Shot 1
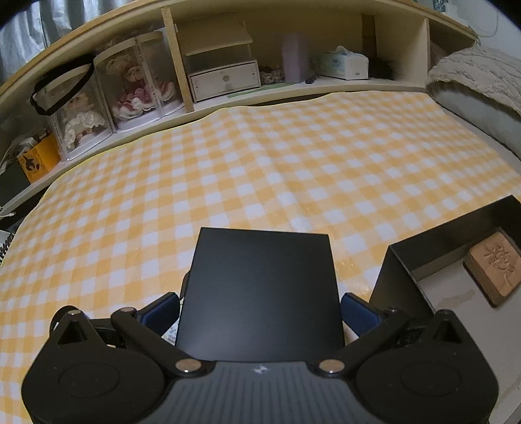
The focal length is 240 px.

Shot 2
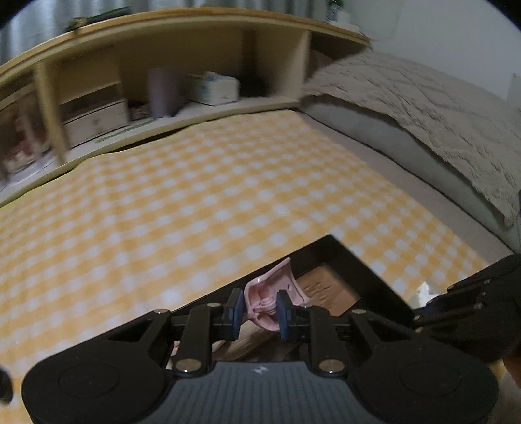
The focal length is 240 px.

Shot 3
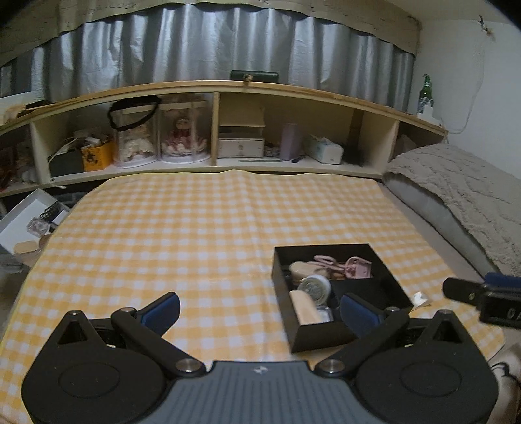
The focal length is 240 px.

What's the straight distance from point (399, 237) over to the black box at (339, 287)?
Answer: My estimate is 33.6 centimetres.
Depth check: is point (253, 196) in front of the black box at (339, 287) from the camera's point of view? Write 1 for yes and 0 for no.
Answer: 0
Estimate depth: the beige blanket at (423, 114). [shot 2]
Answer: Close to 39.5 centimetres.
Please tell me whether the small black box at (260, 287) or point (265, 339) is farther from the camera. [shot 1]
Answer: The small black box at (260, 287), I'd say.
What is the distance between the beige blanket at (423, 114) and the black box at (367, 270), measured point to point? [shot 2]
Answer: About 43.3 centimetres, straight-line.
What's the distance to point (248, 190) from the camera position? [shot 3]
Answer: That's 67.8 centimetres.
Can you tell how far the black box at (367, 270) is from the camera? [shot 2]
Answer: That's 21.7 centimetres.
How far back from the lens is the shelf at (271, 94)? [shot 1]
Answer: Estimated at 45.2 centimetres.
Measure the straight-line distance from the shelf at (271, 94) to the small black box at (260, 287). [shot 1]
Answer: It's about 45.3 centimetres.
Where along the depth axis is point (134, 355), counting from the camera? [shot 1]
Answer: Its depth is about 5.9 centimetres.
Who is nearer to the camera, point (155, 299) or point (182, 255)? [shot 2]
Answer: Point (155, 299) is closer to the camera.
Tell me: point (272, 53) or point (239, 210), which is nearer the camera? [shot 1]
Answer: It's point (239, 210).
